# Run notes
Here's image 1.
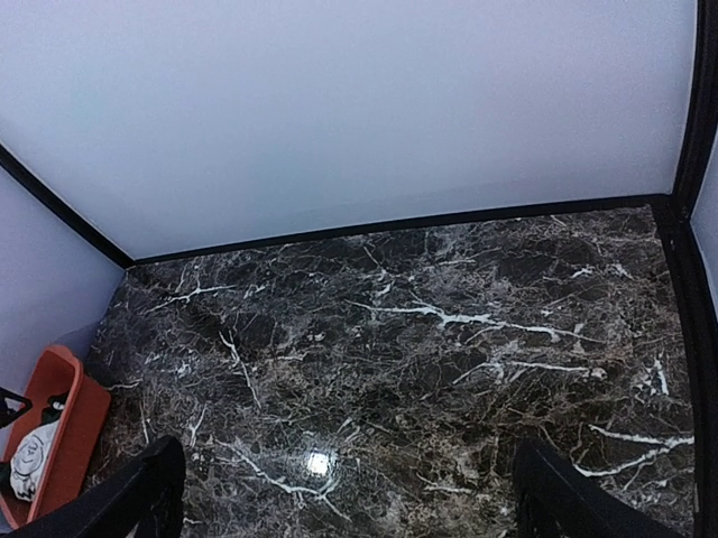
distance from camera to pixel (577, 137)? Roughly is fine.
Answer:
About 0.39 m from the camera.
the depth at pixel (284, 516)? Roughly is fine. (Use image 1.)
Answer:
0.38 m.
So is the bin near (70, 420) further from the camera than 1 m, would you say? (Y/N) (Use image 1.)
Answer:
N
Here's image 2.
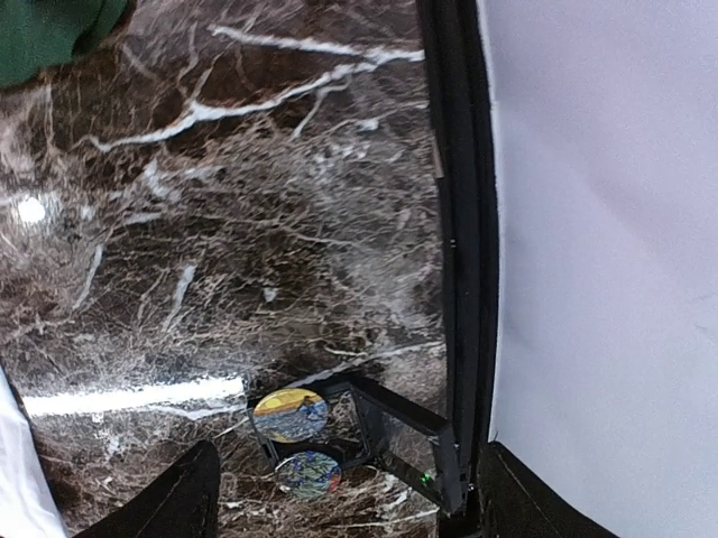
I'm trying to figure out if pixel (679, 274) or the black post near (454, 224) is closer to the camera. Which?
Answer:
Pixel (679, 274), by the look of it.
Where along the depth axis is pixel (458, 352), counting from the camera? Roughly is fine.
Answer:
Around 0.27 m.
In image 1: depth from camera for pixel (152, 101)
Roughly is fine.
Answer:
I'd say 0.47 m.
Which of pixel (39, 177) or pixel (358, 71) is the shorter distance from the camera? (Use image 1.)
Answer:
Pixel (358, 71) is nearer.
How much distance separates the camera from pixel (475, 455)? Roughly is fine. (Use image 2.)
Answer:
Estimated at 0.34 m.
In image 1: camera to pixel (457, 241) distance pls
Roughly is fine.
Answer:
It's 0.50 m away.
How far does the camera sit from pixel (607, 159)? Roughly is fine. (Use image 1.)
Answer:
Around 0.40 m.
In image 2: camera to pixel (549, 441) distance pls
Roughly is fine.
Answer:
0.25 m, roughly.
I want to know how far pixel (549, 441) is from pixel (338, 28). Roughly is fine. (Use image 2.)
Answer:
Best guess: 0.32 m.
